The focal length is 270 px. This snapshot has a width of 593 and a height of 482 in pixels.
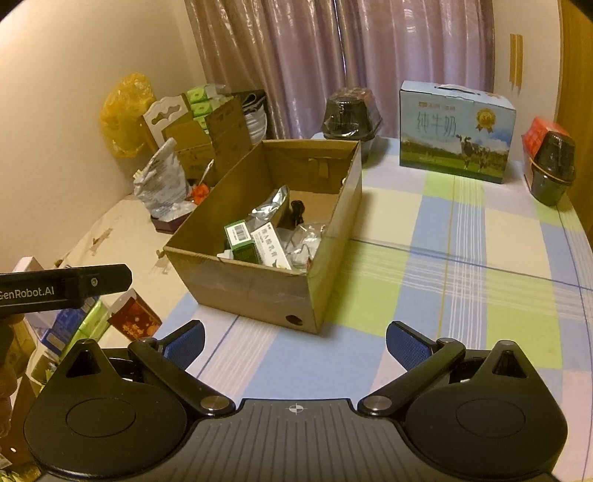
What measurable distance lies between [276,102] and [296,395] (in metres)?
1.67

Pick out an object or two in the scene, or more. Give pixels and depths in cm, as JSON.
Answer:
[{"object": "blue milk case", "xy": [456, 132], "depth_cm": 49.8}, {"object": "open cardboard box", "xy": [252, 289], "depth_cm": 33.8}, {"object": "green carton", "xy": [241, 241], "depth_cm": 35.6}, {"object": "dark red packet", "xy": [133, 319], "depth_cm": 64.4}]

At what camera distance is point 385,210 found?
1.733ft

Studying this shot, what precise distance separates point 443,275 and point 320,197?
308 millimetres

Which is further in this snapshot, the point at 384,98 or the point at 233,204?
the point at 384,98

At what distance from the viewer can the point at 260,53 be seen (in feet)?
4.38

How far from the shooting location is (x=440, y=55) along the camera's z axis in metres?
0.98

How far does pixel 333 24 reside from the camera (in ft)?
3.51

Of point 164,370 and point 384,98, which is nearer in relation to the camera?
point 164,370

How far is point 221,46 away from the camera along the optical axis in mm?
1435

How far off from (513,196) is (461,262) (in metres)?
0.29

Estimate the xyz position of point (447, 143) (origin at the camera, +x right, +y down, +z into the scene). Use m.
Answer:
(0.350, -0.264, 0.530)

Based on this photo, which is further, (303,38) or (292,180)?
(303,38)

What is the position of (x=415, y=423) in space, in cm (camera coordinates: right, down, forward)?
(2.6, 3.5, 4.8)

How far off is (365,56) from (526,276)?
4.491 feet

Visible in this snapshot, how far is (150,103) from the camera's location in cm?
118.4

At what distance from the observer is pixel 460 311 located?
0.35 m

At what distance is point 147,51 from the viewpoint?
1211 millimetres
